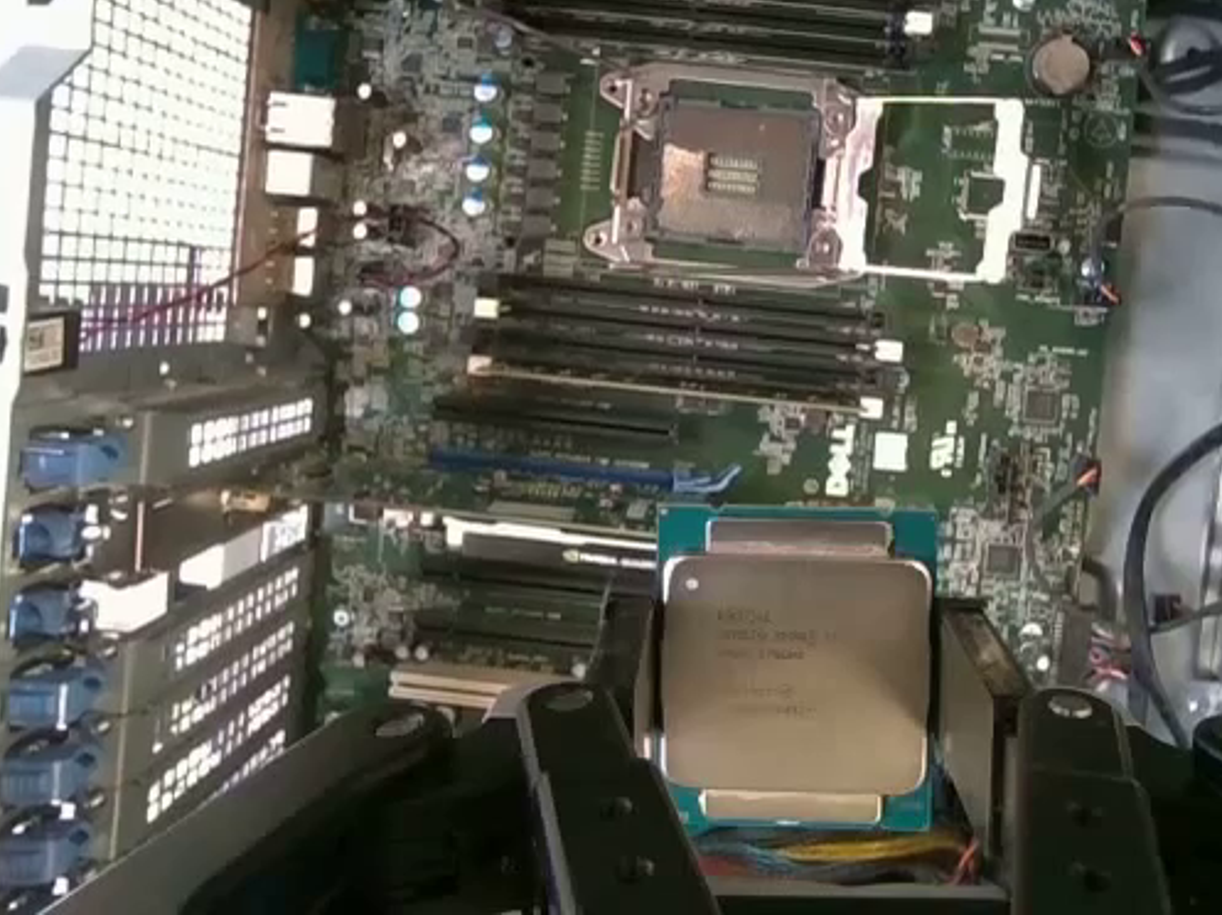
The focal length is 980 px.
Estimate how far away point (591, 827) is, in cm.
8.5
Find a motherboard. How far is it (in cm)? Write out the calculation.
Pixel: (714, 212)
Edges: (319, 297), (1100, 365)
Apparent span = sqrt((1100 - 319)**2 + (365 - 297)**2) = 784 px
Physical span ~ 28.9 cm
Distance from the camera = focal length * physical span / apparent span = 980 * 28.9 / 784 = 36.1 cm
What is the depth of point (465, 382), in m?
0.36
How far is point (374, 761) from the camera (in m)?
0.10
